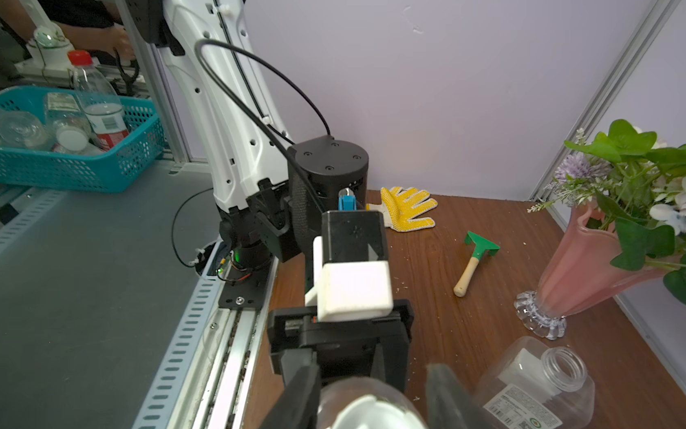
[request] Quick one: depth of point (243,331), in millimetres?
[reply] 454 mm
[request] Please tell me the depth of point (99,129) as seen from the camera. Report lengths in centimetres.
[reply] 67.9 cm
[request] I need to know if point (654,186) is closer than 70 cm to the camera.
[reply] yes
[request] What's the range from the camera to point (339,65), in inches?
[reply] 24.0 in
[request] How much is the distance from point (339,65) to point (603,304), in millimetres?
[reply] 738 mm
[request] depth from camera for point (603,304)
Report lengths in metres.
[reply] 0.538 m
